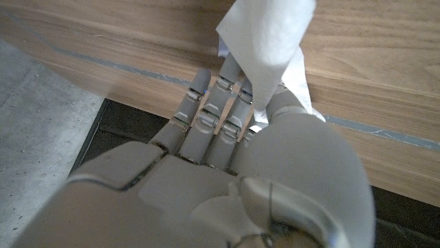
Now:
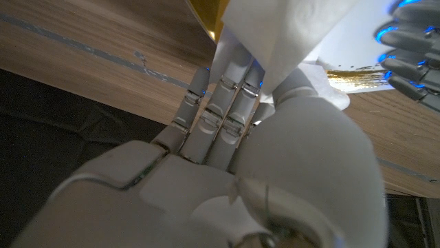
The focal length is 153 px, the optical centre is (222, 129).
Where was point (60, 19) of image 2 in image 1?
[185, 66]
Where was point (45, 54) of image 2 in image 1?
[164, 94]
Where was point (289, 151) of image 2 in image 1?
moved
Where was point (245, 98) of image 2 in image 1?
moved
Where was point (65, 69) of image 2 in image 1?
[174, 103]
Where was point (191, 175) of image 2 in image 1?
moved
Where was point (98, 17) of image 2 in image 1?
[217, 58]
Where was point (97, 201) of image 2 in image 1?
on the gripper
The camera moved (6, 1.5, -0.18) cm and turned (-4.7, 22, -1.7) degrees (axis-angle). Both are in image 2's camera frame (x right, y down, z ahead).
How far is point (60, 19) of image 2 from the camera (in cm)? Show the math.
In image 1: (185, 66)
Lens distortion: small, but non-square pixels can throw off triangulation
Depth ≈ 17.3 cm
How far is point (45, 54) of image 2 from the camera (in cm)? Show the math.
In image 1: (164, 94)
Lens distortion: small, but non-square pixels can throw off triangulation
Depth ≈ 25.8 cm
